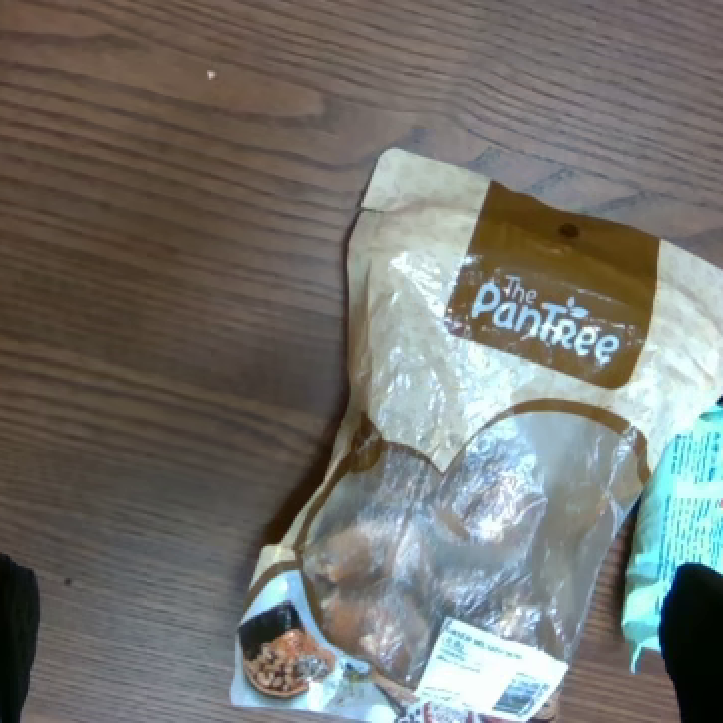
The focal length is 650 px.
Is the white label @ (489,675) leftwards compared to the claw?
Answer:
No
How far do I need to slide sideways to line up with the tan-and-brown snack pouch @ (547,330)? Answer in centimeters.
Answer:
Should be 7.4 cm to the right.
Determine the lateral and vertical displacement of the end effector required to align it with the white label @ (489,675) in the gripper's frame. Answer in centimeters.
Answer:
Go 5.7 cm to the right and 14.4 cm down.
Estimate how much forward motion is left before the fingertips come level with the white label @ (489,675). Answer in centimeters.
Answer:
I'd say 10.0 cm.
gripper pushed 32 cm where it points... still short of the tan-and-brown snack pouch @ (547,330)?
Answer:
No
